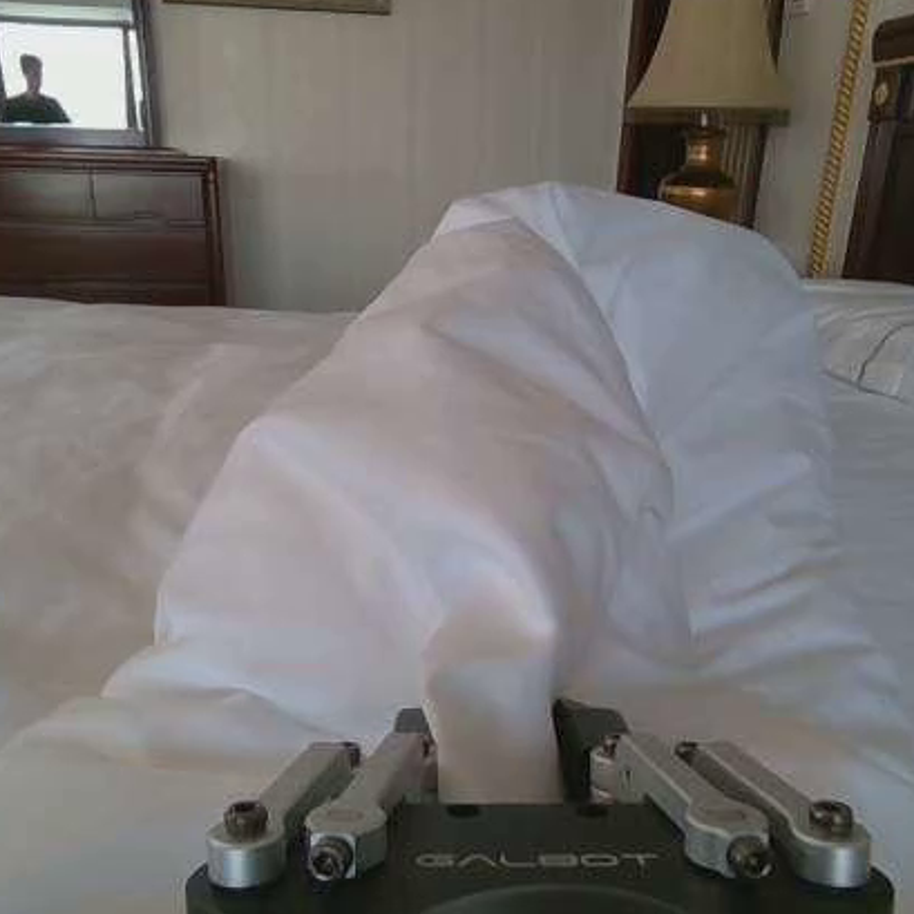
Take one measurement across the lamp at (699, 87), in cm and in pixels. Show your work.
Physical span ≈ 34.1 cm
Edge pixels: (651, 67), (775, 118)
Apparent span = √((775 - 651)² + (118 - 67)²) = 134 px
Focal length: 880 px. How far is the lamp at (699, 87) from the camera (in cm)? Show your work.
Distance from the camera = focal length × physical span / apparent span = 880 × 34.1 / 134 = 223.9 cm
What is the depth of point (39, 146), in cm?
295.8
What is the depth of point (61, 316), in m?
1.377
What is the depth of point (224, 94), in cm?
320.3
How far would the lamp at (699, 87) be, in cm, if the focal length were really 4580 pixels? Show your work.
Distance from the camera = focal length × physical span / apparent span = 4580 × 34.1 / 134 = 1165.5 cm
